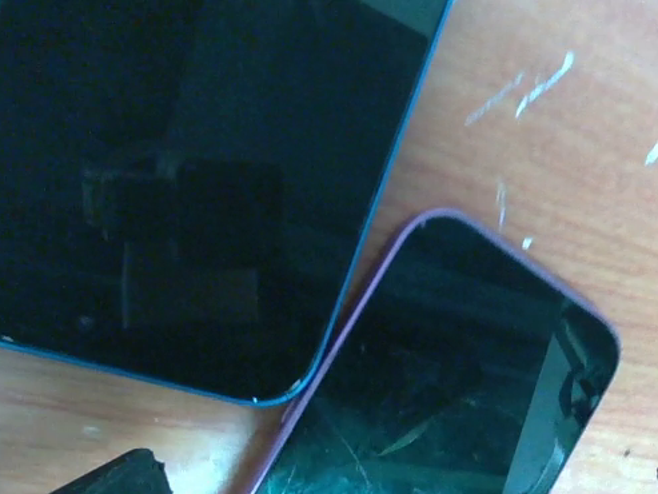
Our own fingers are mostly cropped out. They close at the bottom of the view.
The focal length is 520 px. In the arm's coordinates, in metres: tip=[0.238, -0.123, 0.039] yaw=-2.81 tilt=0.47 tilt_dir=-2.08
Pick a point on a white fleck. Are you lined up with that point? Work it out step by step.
White fleck: at (553, 80)
Spot straight below the gripper: (375, 433)
Gap right in the picture ~ 0.047 m
Gap up in the picture ~ 0.081 m
Picture right, in the arm's axes = (cos(yaw), sin(yaw)) = (cos(-2.81), sin(-2.81)) = (-0.946, -0.326)
Picture up, in the arm's axes = (-sin(yaw), cos(yaw)) = (0.326, -0.946)
Move = gap right * picture right + gap up * picture up = 0.047 * (-0.946, -0.326) + 0.081 * (0.326, -0.946) = (-0.018, -0.092) m
New position = tip + move = (0.238, -0.123) + (-0.018, -0.092) = (0.220, -0.215) m
Length of the move = sqrt((-0.018)**2 + (-0.092)**2) = 0.094 m
Lined up (within 0.02 m)? 0.094 >= 0.02, so no
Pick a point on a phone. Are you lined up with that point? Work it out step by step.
Phone: at (441, 421)
Spot straight below the gripper: (375, 433)
Gap right in the picture ~ 0.016 m
Gap up in the picture ~ 0.001 m
Picture right, in the arm's axes = (cos(yaw), sin(yaw)) = (cos(-2.81), sin(-2.81)) = (-0.946, -0.326)
Picture up, in the arm's axes = (-sin(yaw), cos(yaw)) = (0.326, -0.946)
Move = gap right * picture right + gap up * picture up = 0.016 * (-0.946, -0.326) + 0.001 * (0.326, -0.946) = (-0.015, -0.006) m
New position = tip + move = (0.238, -0.123) + (-0.015, -0.006) = (0.223, -0.129) m
Length of the move = sqrt((-0.015)**2 + (-0.006)**2) = 0.016 m
Lined up (within 0.02 m)? 0.016 < 0.02, so yes
